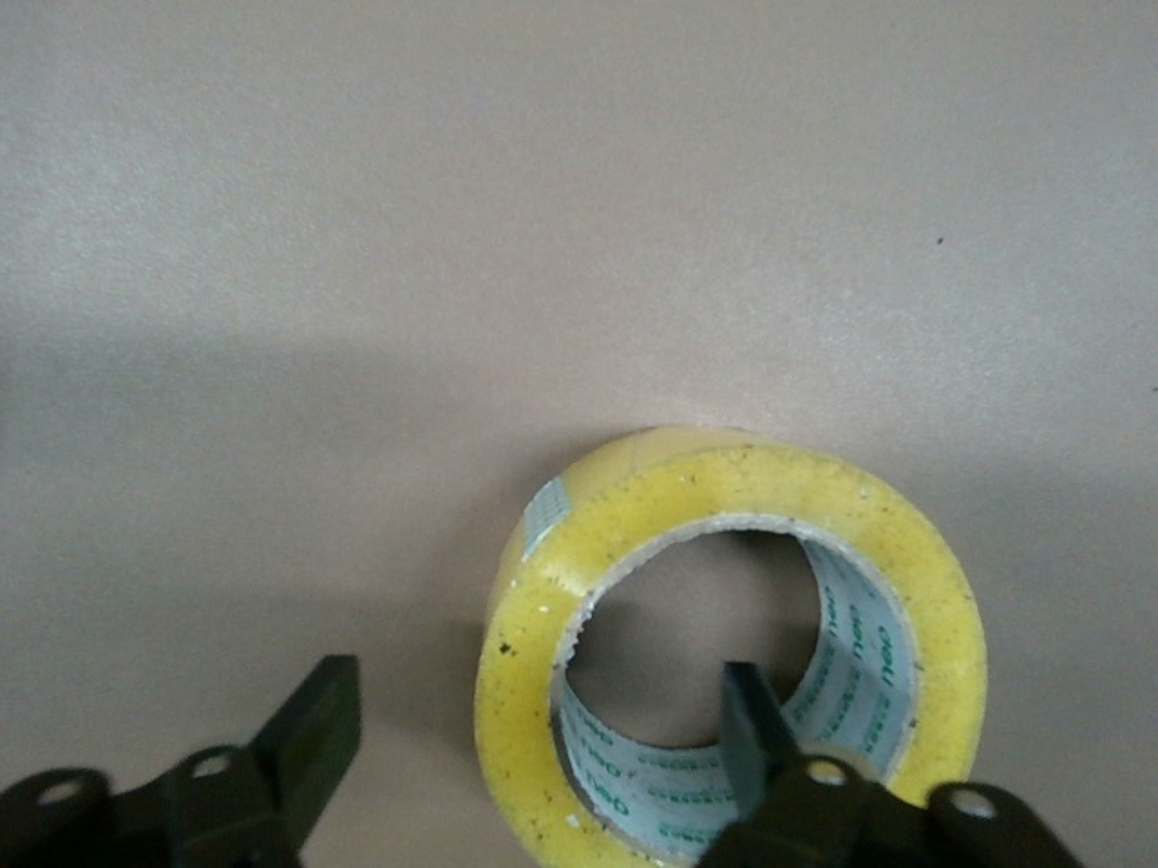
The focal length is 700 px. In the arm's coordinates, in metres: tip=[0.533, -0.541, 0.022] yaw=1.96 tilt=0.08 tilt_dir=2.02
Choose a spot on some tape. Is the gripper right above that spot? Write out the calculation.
Tape: at (760, 483)
Where the gripper would land: (540, 706)
Offset right in the picture ≈ 0.046 m
Offset up in the picture ≈ 0.054 m
Picture right, in the arm's axes = (cos(yaw), sin(yaw)) = (cos(1.96), sin(1.96)) = (-0.379, 0.925)
Picture up, in the arm's axes = (-sin(yaw), cos(yaw)) = (-0.925, -0.379)
Move = offset right × picture right + offset up × picture up = 0.046 × (-0.379, 0.925) + 0.054 × (-0.925, -0.379) = (-0.067, 0.022) m
Target = tip + move = (0.533, -0.541) + (-0.067, 0.022) = (0.466, -0.519) m
Distance to move = √((-0.067)² + 0.022²) = 0.071 m
Lined up (within 0.02 m)? 0.071 ≥ 0.02, so no
